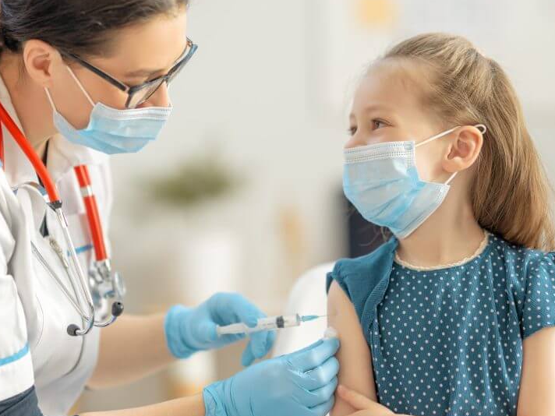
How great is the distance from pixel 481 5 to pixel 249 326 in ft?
6.08

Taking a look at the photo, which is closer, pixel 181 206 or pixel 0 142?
pixel 0 142

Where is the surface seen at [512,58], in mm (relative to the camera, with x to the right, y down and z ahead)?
(832, -531, 2865)

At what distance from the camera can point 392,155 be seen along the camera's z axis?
1.25m

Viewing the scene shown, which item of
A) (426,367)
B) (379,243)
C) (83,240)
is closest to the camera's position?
(426,367)

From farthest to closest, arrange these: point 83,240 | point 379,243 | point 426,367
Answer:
point 379,243, point 83,240, point 426,367

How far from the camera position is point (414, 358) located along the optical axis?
1.26 meters

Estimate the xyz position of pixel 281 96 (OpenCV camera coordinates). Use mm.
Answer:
(13, -410, 2959)

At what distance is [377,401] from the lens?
1.29 m

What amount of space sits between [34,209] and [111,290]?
228 millimetres

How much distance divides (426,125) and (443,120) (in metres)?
0.03

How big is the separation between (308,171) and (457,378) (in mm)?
1802

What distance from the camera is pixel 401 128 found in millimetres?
1266

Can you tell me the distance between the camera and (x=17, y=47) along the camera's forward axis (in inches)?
51.7

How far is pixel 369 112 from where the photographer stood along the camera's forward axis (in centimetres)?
129

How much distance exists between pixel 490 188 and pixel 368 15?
171 centimetres

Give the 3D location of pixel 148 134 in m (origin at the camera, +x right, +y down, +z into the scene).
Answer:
(-0.22, -0.12, 1.36)

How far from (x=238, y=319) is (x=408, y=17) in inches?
66.2

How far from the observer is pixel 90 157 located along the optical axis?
1524 mm

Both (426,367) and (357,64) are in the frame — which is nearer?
(426,367)

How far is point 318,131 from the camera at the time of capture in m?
2.96

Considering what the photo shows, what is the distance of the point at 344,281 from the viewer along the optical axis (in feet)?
4.42
